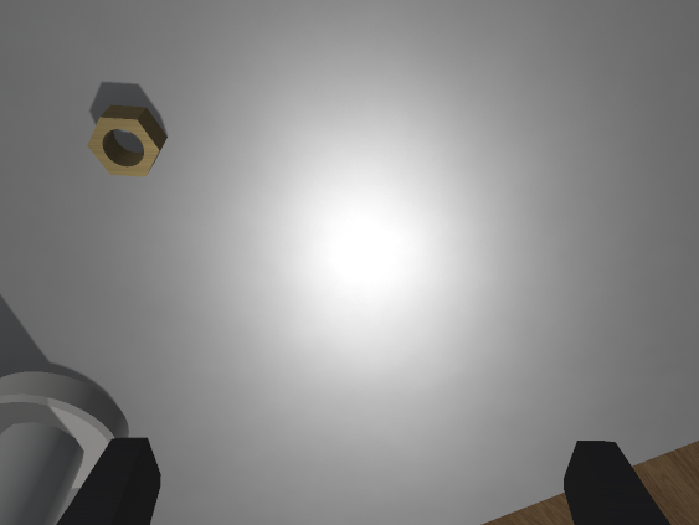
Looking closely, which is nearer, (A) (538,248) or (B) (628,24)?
(B) (628,24)

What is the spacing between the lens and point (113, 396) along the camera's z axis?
1.128 ft

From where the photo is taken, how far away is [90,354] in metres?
0.32

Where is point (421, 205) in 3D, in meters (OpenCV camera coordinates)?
(0.033, -0.026, 0.266)

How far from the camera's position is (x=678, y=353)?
32.2 centimetres

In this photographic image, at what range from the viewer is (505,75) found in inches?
9.05

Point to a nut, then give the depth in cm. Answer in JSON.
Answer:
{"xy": [117, 153], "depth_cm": 24.2}

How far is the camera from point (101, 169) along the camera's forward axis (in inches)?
10.00

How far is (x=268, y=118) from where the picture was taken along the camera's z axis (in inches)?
9.46

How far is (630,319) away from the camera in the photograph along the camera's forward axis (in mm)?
307

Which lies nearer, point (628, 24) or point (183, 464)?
point (628, 24)

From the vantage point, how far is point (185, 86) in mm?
232

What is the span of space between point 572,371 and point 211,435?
223 mm

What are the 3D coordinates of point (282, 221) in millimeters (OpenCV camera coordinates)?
(-32, -19, 271)

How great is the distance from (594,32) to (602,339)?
16.6 centimetres

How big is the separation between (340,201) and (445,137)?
55 millimetres

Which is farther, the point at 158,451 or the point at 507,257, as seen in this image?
the point at 158,451

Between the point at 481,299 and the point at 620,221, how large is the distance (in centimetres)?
7.5
